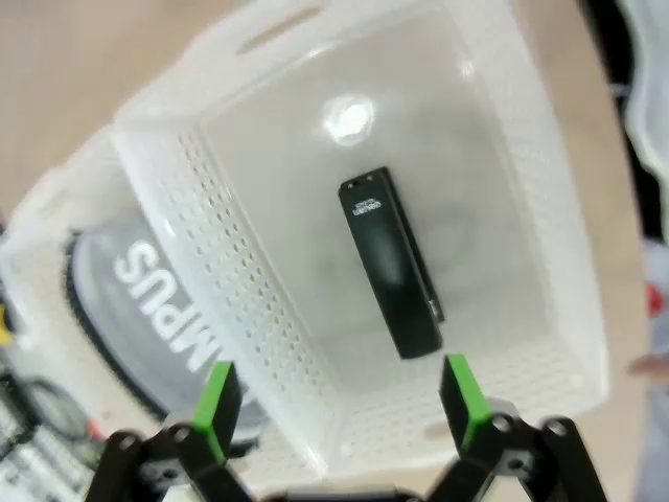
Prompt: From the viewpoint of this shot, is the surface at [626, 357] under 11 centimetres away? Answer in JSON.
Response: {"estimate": false}

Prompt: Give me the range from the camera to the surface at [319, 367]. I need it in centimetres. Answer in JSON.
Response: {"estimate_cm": 29.6}

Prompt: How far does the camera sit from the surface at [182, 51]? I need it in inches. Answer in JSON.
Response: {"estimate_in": 9.2}

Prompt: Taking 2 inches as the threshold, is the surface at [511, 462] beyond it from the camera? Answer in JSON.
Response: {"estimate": true}

